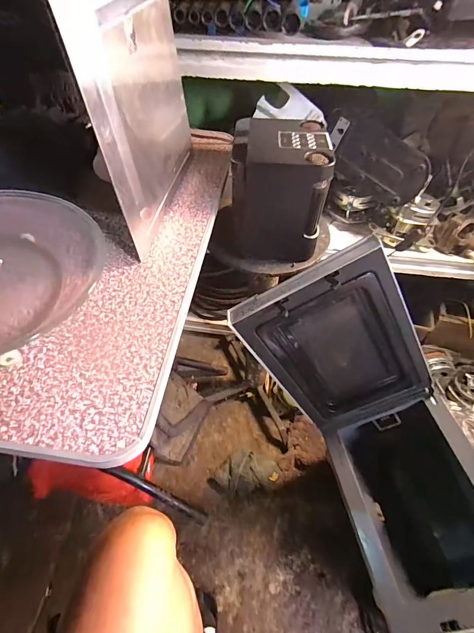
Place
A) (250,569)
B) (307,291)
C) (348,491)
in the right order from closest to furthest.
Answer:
(307,291) < (348,491) < (250,569)

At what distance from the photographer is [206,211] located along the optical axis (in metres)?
0.461

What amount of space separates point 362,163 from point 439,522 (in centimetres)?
82.5

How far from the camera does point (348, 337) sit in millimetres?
879

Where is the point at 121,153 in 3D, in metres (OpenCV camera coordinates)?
(-0.111, -0.155, 0.322)

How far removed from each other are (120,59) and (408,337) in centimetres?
52.3

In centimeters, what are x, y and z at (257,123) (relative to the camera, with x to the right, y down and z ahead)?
(3.1, -29.1, 51.2)

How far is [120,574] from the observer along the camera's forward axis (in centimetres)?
39.3

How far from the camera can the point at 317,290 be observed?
473 millimetres

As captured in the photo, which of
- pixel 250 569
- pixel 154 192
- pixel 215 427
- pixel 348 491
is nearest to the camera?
pixel 154 192

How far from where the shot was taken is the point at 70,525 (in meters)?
0.784

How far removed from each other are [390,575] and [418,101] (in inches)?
39.84

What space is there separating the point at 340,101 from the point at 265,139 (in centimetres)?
57.5

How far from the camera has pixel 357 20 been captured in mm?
568

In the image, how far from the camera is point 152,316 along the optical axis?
0.343 m

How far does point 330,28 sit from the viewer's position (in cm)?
56.2

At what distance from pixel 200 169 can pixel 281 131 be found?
0.436ft

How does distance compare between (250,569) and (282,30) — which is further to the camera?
(250,569)

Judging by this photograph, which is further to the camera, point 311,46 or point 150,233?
point 311,46

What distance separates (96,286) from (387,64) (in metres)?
0.570

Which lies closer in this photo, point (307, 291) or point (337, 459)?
point (307, 291)

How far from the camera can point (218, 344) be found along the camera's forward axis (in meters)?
1.130

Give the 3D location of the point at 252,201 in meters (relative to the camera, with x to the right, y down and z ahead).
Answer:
(0.022, -0.162, 0.477)
